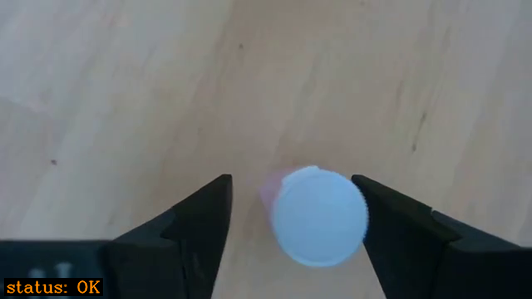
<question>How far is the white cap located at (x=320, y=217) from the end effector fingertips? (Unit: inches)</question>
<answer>1.5</answer>
